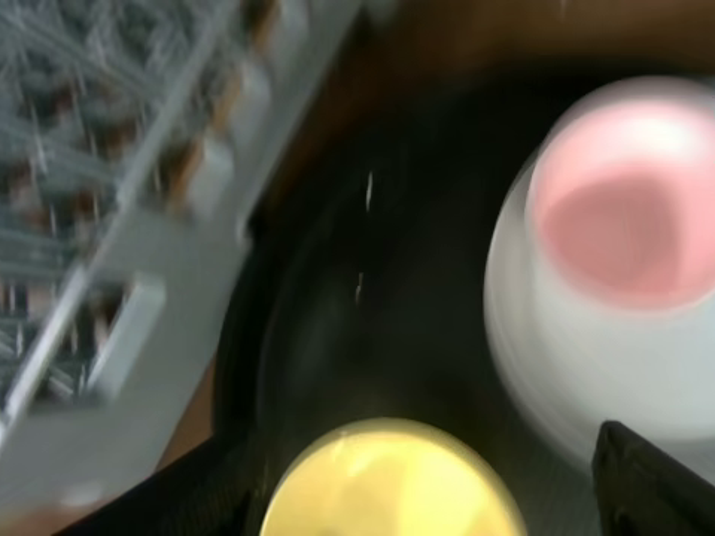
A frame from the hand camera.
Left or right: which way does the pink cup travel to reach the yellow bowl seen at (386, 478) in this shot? left
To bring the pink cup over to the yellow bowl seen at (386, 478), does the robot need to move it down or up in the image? down
